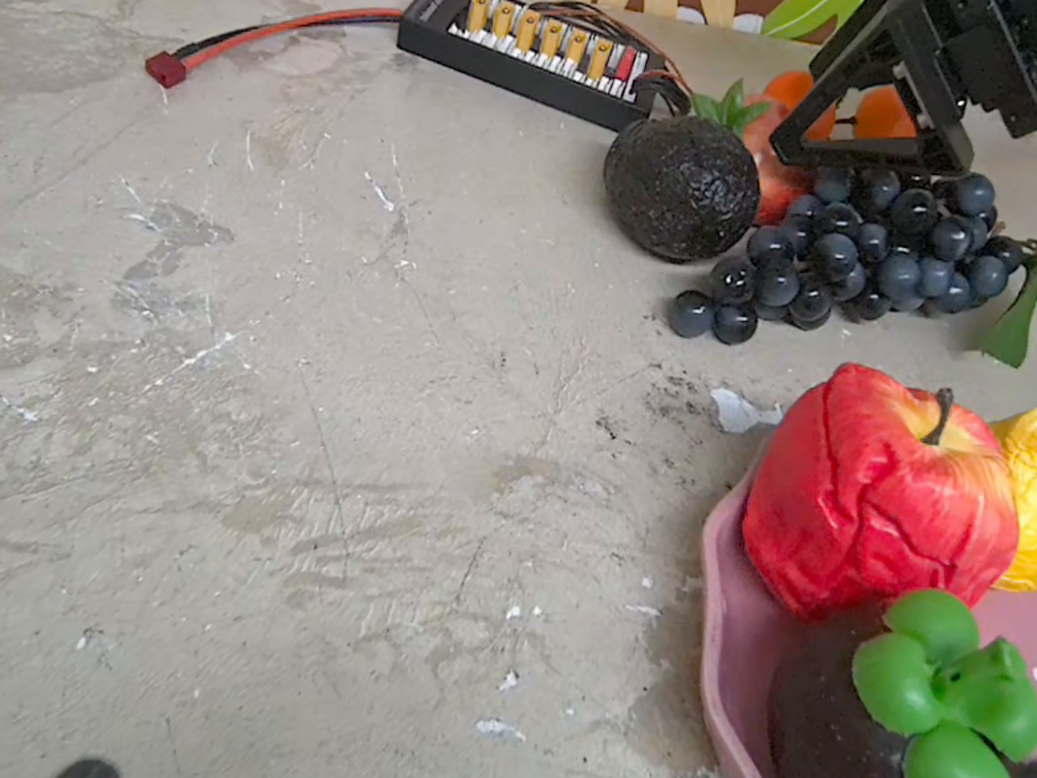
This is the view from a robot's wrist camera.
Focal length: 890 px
To slide the red apple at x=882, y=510 horizontally in the image until it touches the avocado, which way does the red apple move, left or right?
left

Suppose someone insists the avocado is not closer to the camera than the red apple. Are they wrong or right?
right

In a coordinate system for this image where y increases upward, would the avocado get a higher y value than the red apple?
yes

Suppose the red apple moved straight down the image without any sideways drift. Would it end up in the right half of the frame?
yes

If a cord tied at the lens exactly reached the red apple, would it be too short for the avocado?
yes

